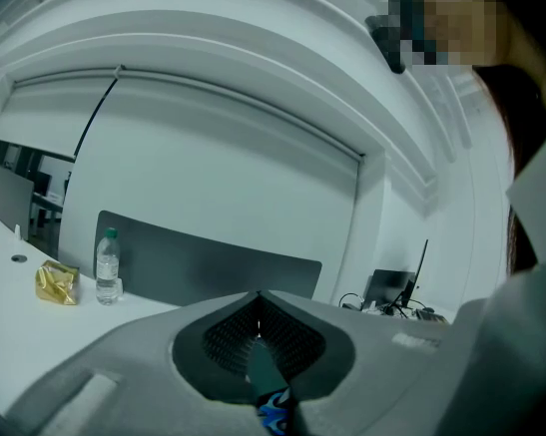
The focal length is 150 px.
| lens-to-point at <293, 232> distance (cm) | 85.0 |
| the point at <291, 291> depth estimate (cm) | 54.5 |
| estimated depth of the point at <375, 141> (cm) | 85.0 |
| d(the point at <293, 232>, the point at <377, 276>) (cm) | 56.4 |
